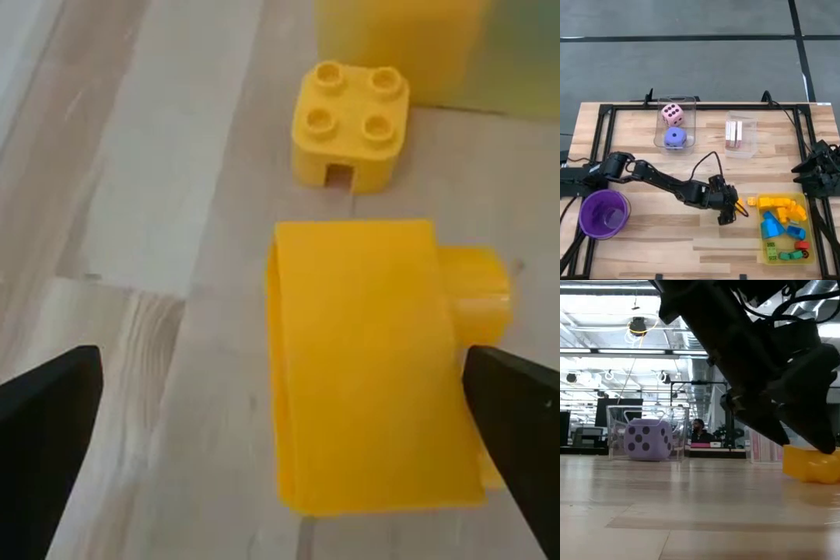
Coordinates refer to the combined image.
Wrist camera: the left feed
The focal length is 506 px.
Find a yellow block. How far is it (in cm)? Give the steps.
Pixel: (372, 366)
Opposite edges: (387, 222), (392, 511)
Span in the image = √((392 - 387)² + (511 - 222)²) = 289 px
Physical span ≈ 6.5 cm
Depth = focal length · physical span / span in the image = 506 · 6.5 / 289 = 11.4 cm
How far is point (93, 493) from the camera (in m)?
0.136
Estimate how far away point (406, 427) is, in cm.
10.6
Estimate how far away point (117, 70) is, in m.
0.182
